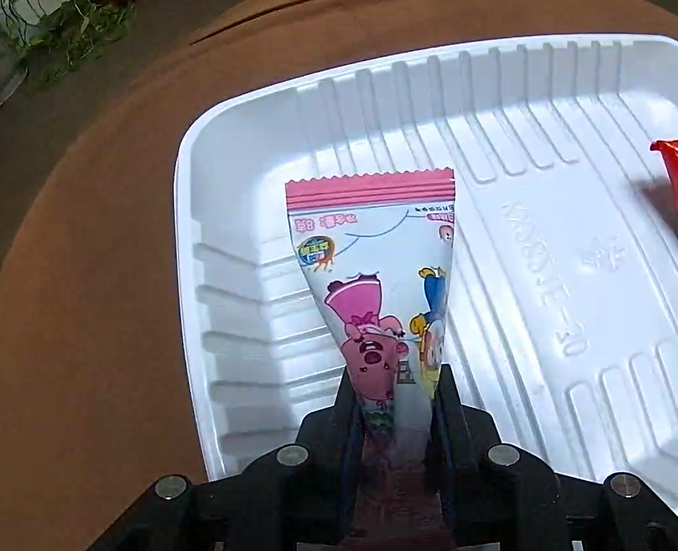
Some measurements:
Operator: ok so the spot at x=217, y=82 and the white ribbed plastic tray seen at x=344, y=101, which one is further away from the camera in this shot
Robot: It would be the spot at x=217, y=82.
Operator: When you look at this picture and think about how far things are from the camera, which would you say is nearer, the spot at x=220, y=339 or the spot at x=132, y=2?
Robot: The spot at x=220, y=339 is closer.
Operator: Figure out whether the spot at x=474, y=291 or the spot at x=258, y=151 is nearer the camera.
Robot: The spot at x=474, y=291 is closer to the camera.
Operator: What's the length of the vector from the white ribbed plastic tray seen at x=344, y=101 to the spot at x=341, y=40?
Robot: roughly 0.073 metres
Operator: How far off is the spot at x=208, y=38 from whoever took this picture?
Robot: The spot at x=208, y=38 sits about 0.239 metres away.
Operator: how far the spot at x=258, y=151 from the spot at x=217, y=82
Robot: I get 0.075 metres.
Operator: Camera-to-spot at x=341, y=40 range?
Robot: I'd estimate 0.209 metres.
